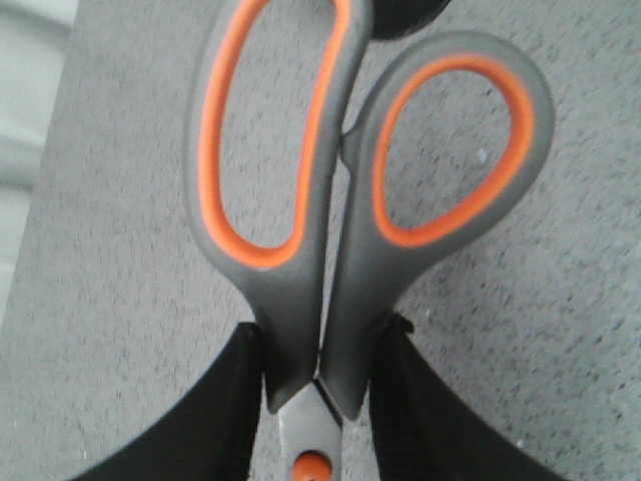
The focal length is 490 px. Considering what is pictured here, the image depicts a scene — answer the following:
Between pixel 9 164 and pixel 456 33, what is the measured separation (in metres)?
0.471

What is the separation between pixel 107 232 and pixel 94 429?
14.9cm

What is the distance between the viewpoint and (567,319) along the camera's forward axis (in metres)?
0.243

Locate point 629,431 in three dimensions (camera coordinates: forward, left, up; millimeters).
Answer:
(225, -139, -95)

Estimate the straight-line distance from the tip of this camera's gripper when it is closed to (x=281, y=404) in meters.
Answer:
0.020

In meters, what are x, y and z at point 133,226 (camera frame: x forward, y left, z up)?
(0.390, 0.147, -0.005)

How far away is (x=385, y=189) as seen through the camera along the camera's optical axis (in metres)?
0.298

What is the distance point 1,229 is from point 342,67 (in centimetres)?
43.7

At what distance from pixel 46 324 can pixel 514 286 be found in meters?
0.371

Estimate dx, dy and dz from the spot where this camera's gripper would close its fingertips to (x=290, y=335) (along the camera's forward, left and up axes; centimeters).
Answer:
(0.5, 0.7, 0.5)

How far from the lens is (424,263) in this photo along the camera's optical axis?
119mm

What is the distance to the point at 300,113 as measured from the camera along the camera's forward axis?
335 mm

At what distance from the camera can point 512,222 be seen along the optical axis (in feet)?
0.857

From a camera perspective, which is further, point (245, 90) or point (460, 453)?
point (245, 90)

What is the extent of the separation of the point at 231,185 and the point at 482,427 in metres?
0.296

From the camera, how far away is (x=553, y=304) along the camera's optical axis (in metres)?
0.246

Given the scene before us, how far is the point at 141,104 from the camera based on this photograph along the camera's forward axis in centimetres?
40.8

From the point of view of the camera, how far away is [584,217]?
246 mm

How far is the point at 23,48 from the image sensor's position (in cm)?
43.8

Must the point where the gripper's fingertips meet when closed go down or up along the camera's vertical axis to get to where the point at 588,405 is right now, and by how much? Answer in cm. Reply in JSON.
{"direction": "down", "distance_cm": 5.3}

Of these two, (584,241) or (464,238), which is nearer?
(464,238)

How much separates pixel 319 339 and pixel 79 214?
1.188 ft

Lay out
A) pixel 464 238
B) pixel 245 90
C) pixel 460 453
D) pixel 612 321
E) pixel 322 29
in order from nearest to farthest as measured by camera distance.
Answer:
pixel 460 453, pixel 464 238, pixel 612 321, pixel 322 29, pixel 245 90

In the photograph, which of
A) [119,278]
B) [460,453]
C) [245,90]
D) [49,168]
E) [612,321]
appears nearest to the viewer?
[460,453]

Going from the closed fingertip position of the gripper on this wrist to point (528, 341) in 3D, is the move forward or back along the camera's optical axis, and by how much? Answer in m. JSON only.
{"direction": "forward", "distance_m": 0.133}

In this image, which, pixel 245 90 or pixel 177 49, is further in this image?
pixel 177 49

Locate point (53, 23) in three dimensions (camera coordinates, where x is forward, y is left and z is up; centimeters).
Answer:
(46.8, 25.2, 18.5)
